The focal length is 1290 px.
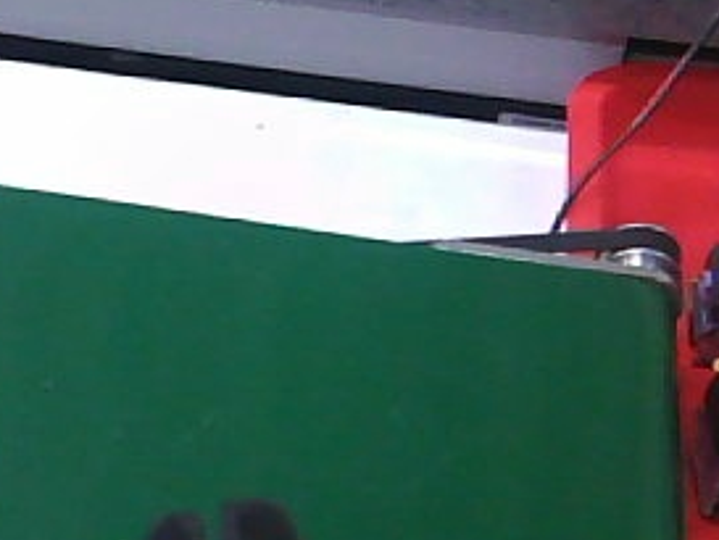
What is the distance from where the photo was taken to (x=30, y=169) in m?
0.553

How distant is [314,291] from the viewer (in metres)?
0.412

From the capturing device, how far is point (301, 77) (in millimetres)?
603

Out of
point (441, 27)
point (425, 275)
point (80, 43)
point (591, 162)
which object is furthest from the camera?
point (80, 43)

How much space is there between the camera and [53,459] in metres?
0.359

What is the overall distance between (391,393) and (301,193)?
0.186m

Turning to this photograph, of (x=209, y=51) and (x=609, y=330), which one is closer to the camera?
(x=609, y=330)

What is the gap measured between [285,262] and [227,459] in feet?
0.267

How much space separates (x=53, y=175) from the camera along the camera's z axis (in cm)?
55.2

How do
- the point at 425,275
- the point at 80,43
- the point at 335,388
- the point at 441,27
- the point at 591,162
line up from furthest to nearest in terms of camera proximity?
the point at 80,43 > the point at 441,27 > the point at 591,162 > the point at 425,275 > the point at 335,388

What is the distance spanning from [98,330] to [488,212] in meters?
0.211

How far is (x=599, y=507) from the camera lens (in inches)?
14.23

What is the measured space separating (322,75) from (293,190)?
2.96 inches

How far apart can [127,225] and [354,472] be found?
0.123 metres

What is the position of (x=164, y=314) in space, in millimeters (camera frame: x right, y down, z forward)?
(-61, 14, 401)

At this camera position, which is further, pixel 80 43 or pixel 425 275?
pixel 80 43

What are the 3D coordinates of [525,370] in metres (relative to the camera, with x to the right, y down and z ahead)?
(0.049, 0.030, 0.394)

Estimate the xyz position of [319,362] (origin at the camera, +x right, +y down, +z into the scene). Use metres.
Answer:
(-0.012, 0.028, 0.391)

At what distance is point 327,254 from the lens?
1.391ft

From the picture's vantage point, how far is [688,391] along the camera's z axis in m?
0.481

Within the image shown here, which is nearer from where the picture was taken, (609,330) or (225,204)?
(609,330)

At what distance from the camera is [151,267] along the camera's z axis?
415 millimetres

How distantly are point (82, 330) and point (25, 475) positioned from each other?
5.6 centimetres
